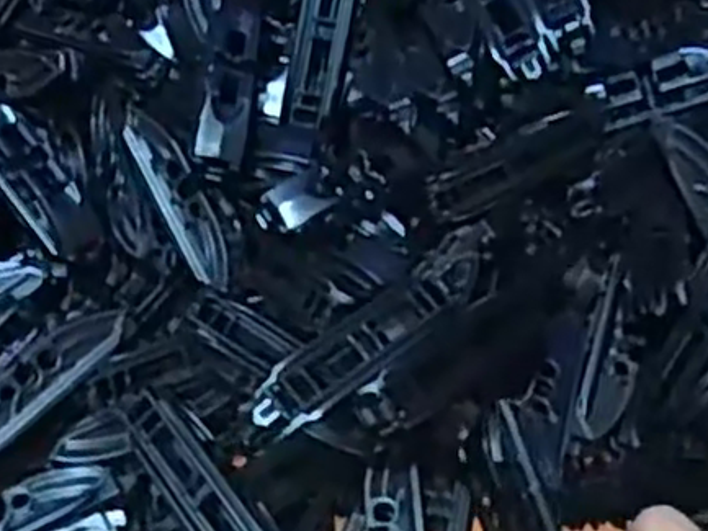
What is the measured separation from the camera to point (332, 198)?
0.351 m

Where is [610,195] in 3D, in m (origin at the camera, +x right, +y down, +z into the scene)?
(0.103, -0.028, 0.421)

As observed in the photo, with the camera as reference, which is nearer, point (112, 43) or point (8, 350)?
point (8, 350)

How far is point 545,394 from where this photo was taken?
0.382m

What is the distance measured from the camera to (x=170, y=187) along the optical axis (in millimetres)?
355

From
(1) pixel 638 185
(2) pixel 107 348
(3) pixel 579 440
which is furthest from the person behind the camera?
(1) pixel 638 185

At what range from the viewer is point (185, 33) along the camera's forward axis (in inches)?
15.06

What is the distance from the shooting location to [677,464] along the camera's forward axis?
0.364 meters

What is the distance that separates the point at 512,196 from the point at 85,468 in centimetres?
19.0

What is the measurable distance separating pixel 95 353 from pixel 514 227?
6.64 inches

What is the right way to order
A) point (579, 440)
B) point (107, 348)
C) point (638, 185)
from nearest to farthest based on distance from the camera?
point (107, 348), point (579, 440), point (638, 185)

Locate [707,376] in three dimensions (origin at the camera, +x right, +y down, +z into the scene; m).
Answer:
(0.122, 0.038, 0.366)

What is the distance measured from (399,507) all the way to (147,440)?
0.273ft

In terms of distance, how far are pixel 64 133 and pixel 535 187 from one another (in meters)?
0.183

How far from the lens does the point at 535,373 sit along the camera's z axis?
38.3 centimetres

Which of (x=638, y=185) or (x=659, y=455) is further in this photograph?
(x=638, y=185)

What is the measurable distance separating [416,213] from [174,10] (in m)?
0.118

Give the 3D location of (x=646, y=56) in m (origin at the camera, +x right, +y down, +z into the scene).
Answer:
(0.116, -0.083, 0.416)

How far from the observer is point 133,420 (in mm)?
327

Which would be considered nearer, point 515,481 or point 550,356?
point 515,481

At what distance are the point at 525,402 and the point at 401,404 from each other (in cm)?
7.8

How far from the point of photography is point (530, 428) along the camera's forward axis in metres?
0.374

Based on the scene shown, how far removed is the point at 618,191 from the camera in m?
0.420
